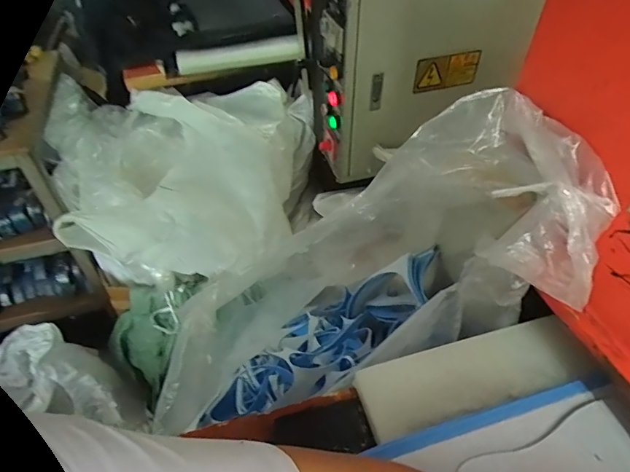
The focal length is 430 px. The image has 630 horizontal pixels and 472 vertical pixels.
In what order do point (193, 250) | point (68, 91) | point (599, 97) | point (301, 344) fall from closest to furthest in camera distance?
point (599, 97)
point (301, 344)
point (193, 250)
point (68, 91)

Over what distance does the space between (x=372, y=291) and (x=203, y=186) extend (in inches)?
19.32

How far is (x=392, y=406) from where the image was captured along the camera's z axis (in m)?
0.534

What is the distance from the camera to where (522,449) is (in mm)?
474

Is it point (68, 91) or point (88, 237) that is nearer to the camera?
point (88, 237)

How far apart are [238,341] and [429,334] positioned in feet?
1.209

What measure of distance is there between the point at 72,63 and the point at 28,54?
118.9 cm

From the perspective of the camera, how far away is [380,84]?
93.4 cm

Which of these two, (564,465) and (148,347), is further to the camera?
(148,347)

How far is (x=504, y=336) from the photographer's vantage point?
587 mm

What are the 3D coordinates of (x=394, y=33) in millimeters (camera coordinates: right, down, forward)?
(157, -402, 845)

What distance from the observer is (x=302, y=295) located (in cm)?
83.3

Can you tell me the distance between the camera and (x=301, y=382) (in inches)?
30.51

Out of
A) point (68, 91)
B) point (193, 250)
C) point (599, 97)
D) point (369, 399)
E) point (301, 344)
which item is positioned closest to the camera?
point (599, 97)

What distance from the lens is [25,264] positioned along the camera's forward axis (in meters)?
1.188

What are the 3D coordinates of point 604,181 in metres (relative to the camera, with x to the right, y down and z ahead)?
(0.304, -0.057, 0.446)

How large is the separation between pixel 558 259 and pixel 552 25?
0.868 feet

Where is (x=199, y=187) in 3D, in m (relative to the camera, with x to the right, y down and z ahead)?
(-0.287, -0.120, 1.056)

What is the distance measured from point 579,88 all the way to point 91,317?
1.490m

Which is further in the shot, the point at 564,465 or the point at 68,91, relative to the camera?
the point at 68,91

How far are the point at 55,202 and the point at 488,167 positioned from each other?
3.348 ft

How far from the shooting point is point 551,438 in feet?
1.575

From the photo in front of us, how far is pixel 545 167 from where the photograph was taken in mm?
478
